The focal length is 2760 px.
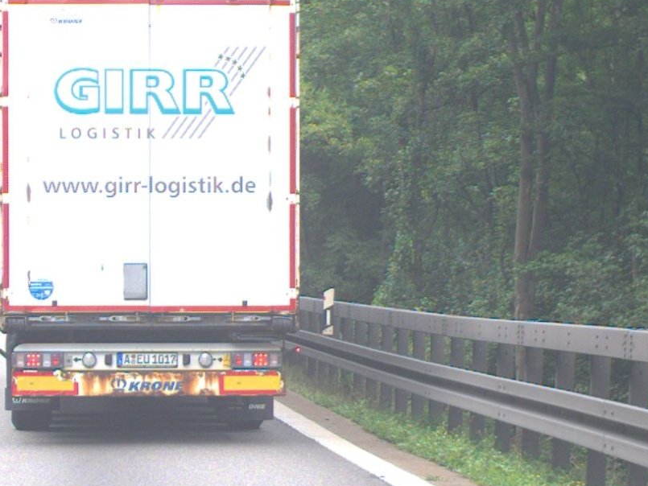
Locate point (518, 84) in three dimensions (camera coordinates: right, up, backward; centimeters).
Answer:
(367, 298, -5262)

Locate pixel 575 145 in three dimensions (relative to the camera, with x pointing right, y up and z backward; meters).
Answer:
(4.26, 1.65, -47.00)

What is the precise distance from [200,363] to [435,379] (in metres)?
2.95

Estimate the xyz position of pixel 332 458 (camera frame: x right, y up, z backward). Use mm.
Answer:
(70, -1687, -21729)

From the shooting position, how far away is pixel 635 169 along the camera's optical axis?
1757 inches

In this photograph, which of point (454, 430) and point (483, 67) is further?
point (483, 67)

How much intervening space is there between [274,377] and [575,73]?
2454cm

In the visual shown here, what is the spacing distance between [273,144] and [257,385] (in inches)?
78.7

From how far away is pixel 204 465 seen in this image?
67.5 feet

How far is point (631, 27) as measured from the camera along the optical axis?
44.6 m

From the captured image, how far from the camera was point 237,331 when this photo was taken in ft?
78.3

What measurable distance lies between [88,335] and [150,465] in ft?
11.3

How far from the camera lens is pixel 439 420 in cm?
2632

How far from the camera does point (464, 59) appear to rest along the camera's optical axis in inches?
2237

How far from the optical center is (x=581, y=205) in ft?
156

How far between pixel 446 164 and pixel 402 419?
30429mm

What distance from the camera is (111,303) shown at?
888 inches

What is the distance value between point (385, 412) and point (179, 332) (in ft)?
8.13

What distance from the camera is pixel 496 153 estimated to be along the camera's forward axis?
51916mm
